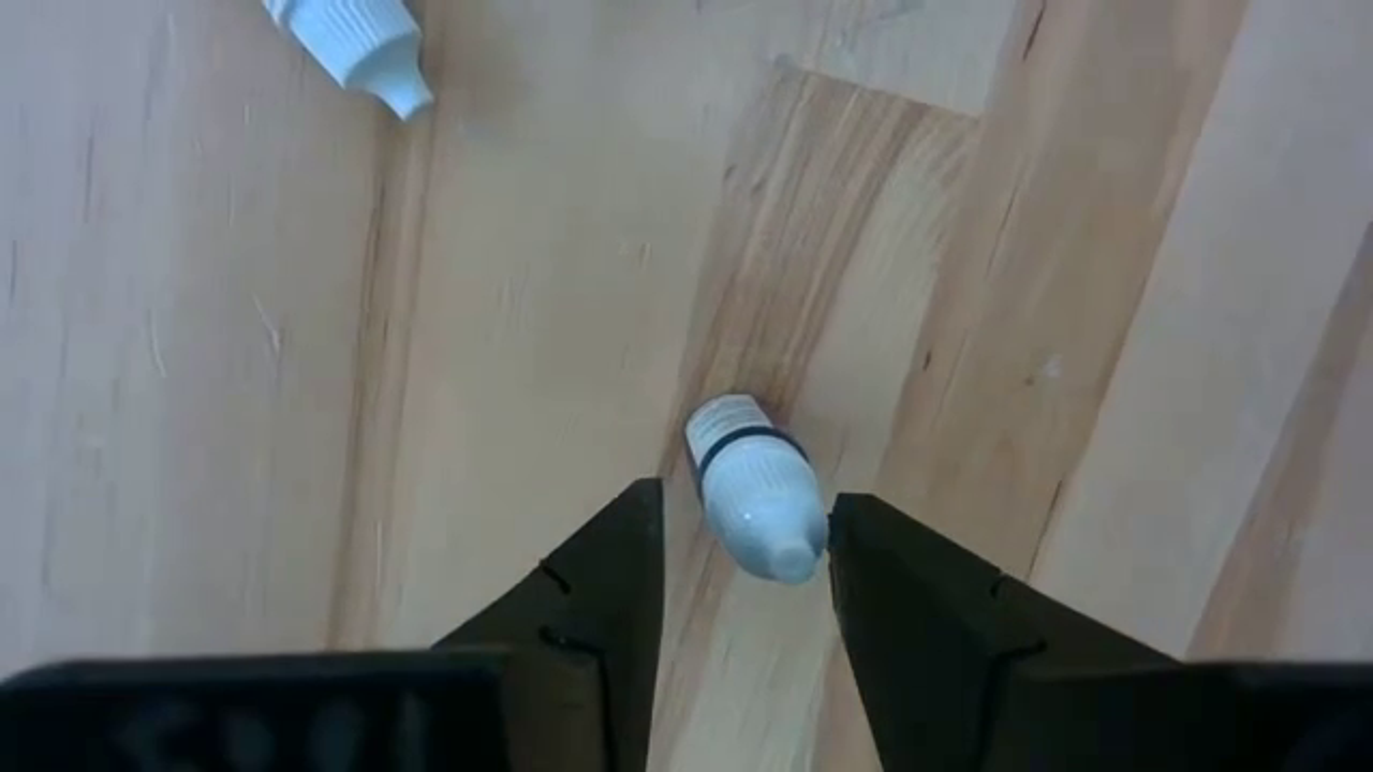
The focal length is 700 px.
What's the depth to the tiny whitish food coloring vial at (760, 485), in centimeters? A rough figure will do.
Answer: approx. 10 cm
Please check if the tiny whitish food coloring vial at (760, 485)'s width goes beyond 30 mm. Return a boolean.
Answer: false
